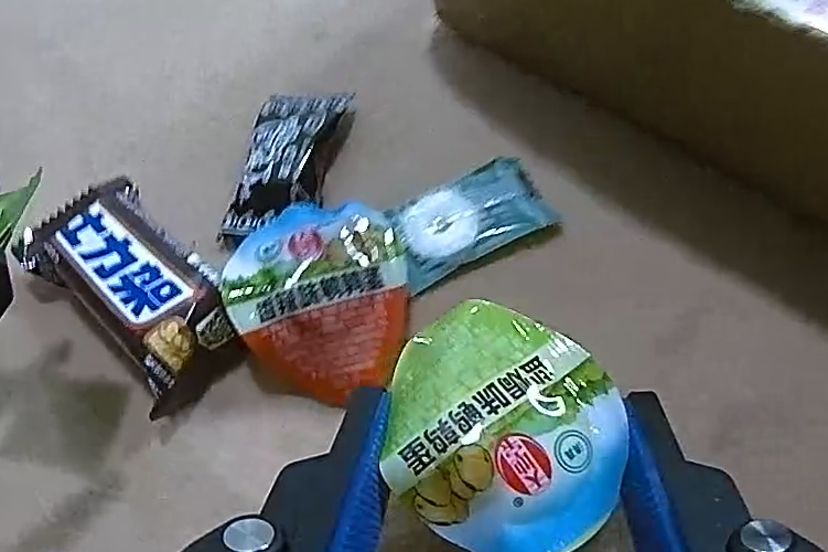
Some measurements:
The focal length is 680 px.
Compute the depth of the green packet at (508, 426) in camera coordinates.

10.7 centimetres.

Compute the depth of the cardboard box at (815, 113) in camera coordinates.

12.8 centimetres.

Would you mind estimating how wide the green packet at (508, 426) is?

4.4 centimetres.

